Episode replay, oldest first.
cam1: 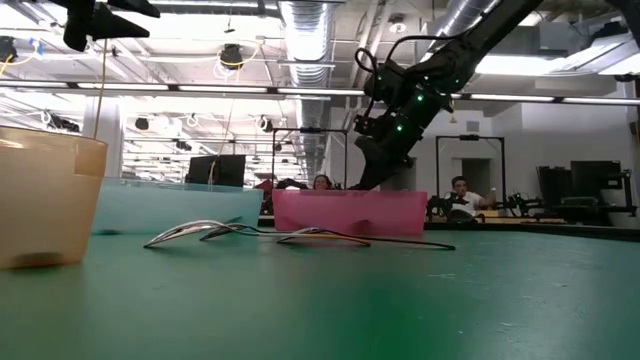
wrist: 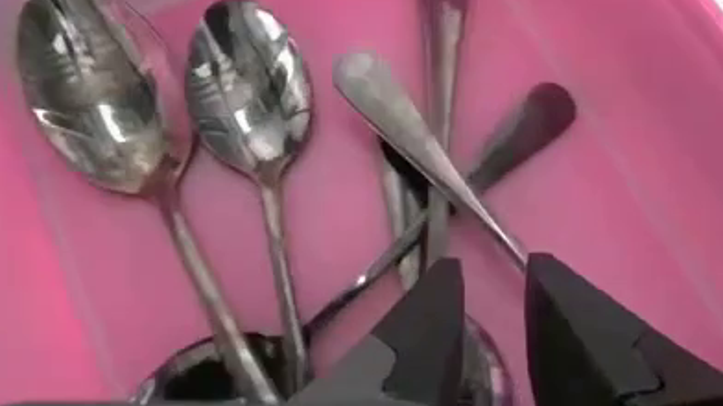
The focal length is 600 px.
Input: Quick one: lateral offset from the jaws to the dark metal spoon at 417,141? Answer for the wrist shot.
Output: 0.5 inches left.
